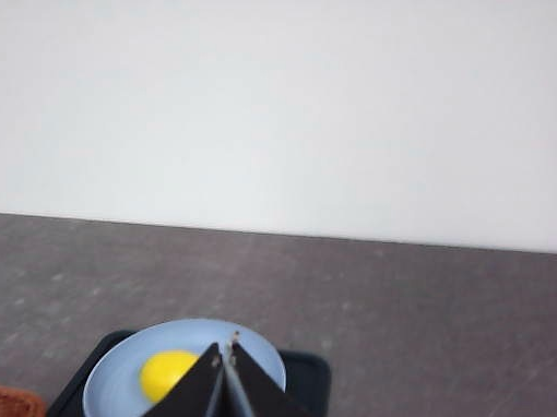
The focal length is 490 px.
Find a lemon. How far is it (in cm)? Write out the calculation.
Location: (164, 370)
Opposite edges: (143, 390), (182, 350)
Span in the image = sqrt((182 - 143)^2 + (390 - 350)^2) = 56 px
True span ≈ 5.2 cm
Distance = focal length * true span / span in the image = 490 * 5.2 / 56 = 45.5 cm
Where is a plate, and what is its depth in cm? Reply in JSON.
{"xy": [115, 403], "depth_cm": 49.0}
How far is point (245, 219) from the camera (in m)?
0.843
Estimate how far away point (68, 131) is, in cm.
85.5
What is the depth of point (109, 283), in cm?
71.9
